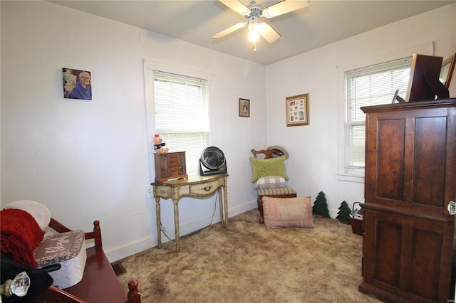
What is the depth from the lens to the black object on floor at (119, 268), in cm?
220.3
